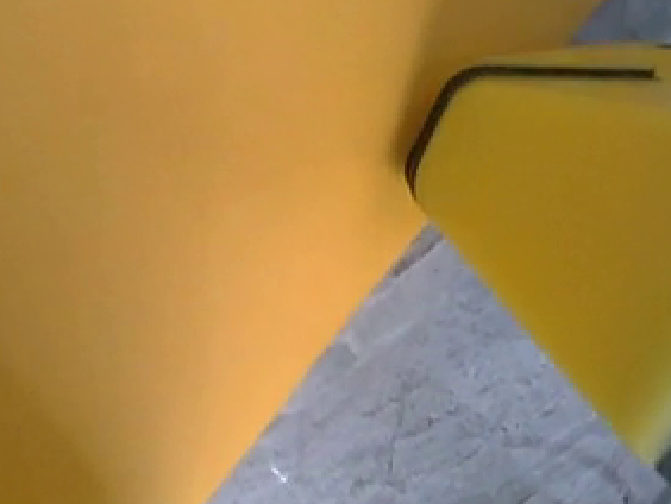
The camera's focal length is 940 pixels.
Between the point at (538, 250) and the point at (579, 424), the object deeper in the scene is the point at (579, 424).
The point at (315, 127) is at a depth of 10.1 cm.
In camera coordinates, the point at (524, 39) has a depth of 13.0 cm.
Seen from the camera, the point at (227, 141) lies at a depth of 9.1 cm.
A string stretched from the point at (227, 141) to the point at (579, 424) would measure 17.2 cm.
